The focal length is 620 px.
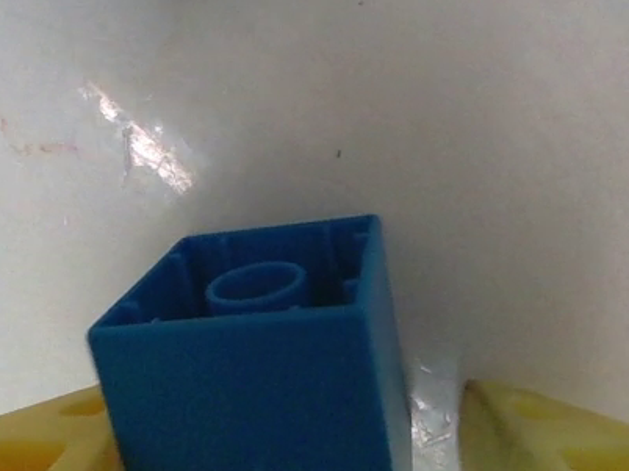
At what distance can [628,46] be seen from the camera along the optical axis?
7.9cm

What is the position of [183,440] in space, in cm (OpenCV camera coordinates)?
(-1.5, 2.3, 7.1)

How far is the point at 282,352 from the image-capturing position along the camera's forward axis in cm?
6.6

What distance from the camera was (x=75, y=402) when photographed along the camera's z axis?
83mm

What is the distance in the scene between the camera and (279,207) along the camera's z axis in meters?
0.09

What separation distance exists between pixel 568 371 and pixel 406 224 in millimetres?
34

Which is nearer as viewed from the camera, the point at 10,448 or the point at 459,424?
the point at 10,448

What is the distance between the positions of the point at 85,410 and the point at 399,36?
0.07m

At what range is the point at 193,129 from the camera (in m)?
0.09

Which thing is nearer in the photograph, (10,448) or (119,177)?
(10,448)

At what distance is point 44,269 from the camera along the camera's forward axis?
0.10m

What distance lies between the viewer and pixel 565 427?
0.08 metres

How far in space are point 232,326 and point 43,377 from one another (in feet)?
0.20

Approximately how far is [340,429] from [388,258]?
3.2 cm

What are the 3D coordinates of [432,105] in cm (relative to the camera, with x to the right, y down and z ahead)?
(1.6, -1.8, 8.5)

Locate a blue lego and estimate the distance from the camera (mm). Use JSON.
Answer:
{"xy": [262, 424], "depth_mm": 69}

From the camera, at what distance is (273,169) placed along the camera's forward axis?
91 millimetres
